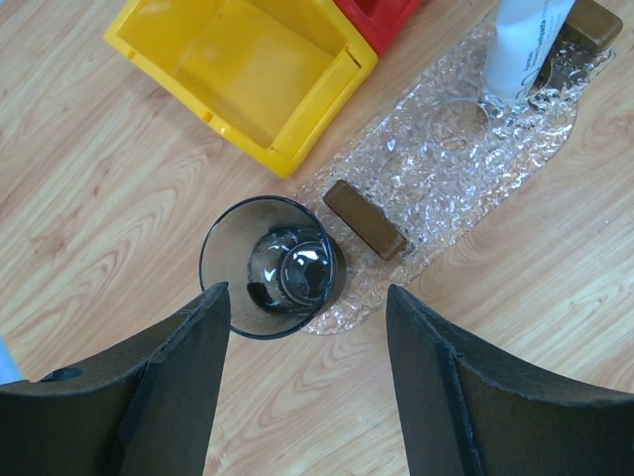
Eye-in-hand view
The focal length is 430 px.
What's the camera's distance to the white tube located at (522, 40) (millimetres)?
Approx. 216 millimetres.

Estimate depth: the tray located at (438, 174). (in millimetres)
Approx. 334 millimetres.

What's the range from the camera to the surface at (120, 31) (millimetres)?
Approx. 340 millimetres.

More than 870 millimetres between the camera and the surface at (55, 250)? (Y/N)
N.

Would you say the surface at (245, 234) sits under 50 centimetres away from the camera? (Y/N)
Y.

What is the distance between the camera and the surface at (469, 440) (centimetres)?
Approx. 7.3 centimetres.

